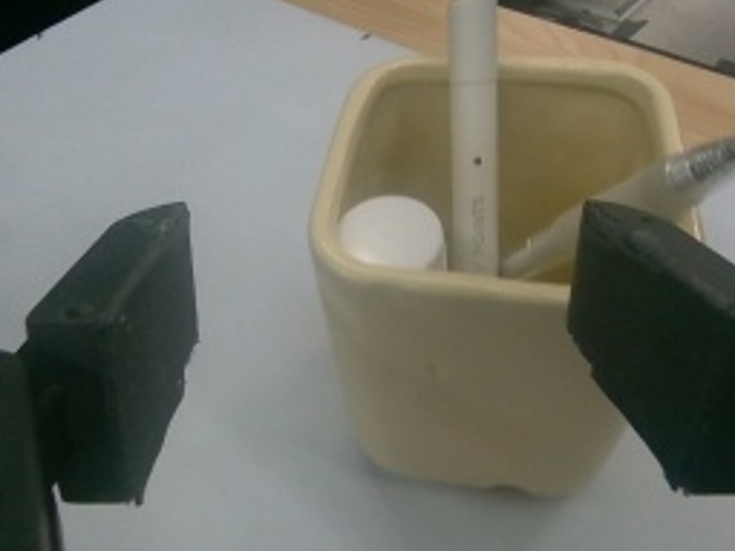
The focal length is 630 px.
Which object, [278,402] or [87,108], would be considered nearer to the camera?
[278,402]

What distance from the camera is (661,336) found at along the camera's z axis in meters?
0.081

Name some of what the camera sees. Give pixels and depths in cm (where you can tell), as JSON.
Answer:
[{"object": "small round white cap", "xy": [387, 235], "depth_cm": 14.0}, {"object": "clear pen", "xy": [658, 186]}, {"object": "white stick", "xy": [477, 122], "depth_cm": 16.5}]

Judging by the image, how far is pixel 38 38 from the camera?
1.382 feet

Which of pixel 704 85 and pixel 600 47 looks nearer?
pixel 704 85

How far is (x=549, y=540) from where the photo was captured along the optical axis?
0.651 feet

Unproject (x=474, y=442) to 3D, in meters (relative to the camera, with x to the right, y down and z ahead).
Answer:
(0.029, 0.046, 0.176)

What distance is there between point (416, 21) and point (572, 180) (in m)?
0.283

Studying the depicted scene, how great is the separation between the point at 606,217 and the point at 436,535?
0.142 meters

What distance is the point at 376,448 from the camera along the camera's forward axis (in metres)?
0.199

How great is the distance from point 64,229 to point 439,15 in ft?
0.941

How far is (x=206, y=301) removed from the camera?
26.7 cm

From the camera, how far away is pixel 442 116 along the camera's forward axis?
7.17 inches

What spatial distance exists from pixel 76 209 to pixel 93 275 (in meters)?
0.262

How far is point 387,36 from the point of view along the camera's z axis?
0.420 m

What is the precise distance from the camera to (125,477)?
0.241 ft

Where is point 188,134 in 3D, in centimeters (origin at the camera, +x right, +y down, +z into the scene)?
(-9.9, -7.8, 34.0)

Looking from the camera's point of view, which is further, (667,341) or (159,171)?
(159,171)
